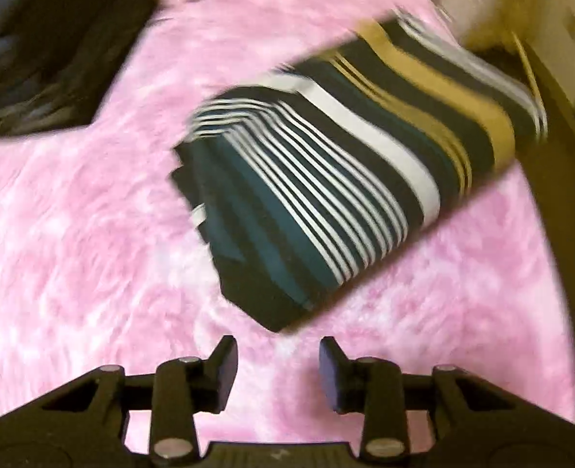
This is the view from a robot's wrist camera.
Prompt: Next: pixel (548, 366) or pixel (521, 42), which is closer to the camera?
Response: Between pixel (548, 366) and pixel (521, 42), the one closer to the camera is pixel (548, 366).

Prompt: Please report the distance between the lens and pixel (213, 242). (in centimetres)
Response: Looking through the camera, pixel (213, 242) is about 27.1 cm away.

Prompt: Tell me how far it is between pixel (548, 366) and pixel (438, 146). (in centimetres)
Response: Between pixel (548, 366) and pixel (438, 146), the distance is 20.2 cm.

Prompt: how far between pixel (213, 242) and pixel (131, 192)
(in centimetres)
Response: In the real scene, pixel (213, 242) and pixel (131, 192) are separated by 16.6 cm, point to point.

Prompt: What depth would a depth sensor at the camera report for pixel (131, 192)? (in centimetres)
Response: In this image, the depth of pixel (131, 192) is roughly 37.6 cm.

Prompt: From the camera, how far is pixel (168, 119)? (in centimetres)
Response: From the viewpoint of this photo, pixel (168, 119) is 42.5 cm away.

